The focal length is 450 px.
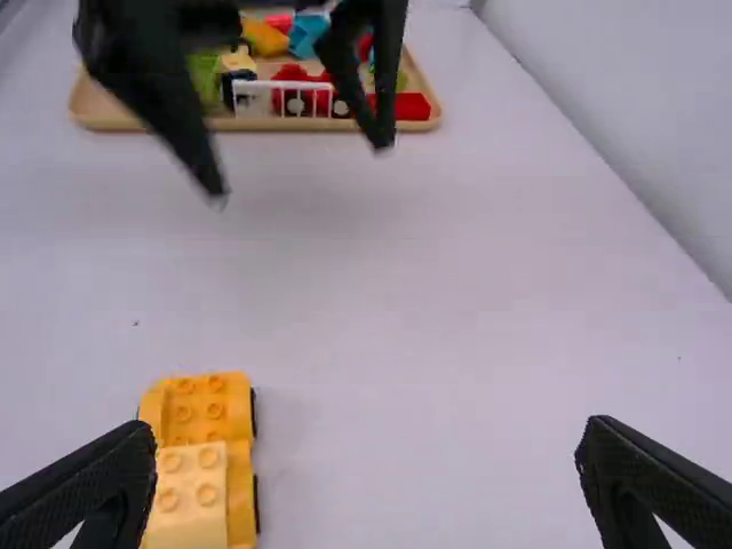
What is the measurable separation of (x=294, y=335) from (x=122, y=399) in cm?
10.8

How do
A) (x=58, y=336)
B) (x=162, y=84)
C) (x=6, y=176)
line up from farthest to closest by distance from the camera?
(x=6, y=176) → (x=58, y=336) → (x=162, y=84)

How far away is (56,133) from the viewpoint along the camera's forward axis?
1.350 feet

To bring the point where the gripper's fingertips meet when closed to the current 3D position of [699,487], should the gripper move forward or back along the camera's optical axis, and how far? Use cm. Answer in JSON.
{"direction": "back", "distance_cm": 3.2}

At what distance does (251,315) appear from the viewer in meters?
0.31

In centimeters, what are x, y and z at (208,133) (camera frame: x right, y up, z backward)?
(-6.0, 5.6, -17.0)

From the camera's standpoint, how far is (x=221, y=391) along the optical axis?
0.808ft

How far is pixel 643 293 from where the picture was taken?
37.3 centimetres

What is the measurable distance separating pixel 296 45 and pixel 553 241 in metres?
0.39

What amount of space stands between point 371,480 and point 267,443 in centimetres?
6.2

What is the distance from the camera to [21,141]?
39.8cm

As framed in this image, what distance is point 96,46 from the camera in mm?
162

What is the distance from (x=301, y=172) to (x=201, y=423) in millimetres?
257

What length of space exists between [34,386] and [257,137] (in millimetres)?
290

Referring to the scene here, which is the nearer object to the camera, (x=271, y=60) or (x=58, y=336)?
(x=58, y=336)

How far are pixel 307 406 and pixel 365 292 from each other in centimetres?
9.9

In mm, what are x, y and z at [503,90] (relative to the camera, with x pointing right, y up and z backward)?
(179, 249, -587)

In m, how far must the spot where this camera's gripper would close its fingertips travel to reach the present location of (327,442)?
0.17

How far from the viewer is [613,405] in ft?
0.98

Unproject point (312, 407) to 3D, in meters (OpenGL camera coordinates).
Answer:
(-0.033, -0.077, -0.271)

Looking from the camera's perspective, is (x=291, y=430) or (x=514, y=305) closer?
(x=291, y=430)

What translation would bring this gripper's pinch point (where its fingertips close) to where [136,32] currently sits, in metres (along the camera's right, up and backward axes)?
(-0.077, 0.117, -0.053)

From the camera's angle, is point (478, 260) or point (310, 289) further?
point (478, 260)

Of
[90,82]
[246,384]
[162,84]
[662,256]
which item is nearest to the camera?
[162,84]

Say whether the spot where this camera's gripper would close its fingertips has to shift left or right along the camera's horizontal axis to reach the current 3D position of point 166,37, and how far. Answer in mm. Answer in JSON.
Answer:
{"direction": "left", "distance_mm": 70}

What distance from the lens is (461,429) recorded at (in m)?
0.27

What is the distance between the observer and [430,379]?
0.29 m
